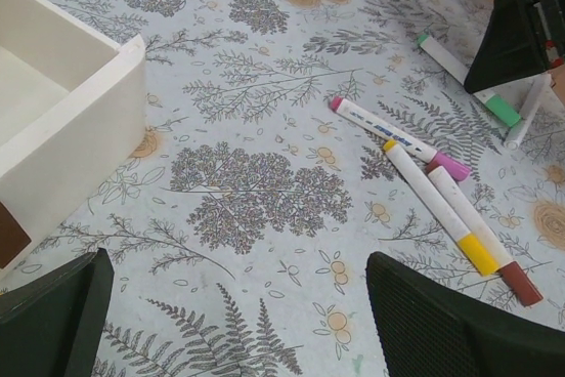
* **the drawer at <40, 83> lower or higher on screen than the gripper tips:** higher
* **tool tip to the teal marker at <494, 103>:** 35.5cm
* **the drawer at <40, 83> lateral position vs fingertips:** 14.4cm to the left
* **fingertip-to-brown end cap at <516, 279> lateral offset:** 19.3cm to the right
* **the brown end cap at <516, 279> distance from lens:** 30.5cm
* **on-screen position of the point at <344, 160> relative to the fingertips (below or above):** above
